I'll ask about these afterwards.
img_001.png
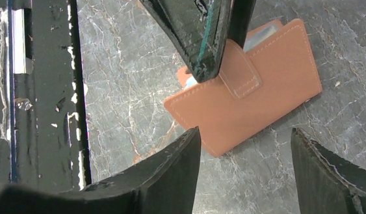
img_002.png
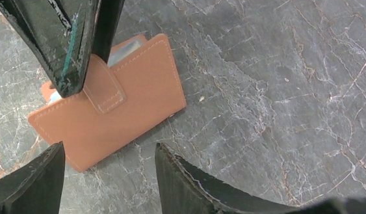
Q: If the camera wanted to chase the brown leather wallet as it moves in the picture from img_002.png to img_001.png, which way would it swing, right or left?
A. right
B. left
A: A. right
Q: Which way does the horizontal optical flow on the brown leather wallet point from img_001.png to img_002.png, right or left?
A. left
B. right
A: A. left
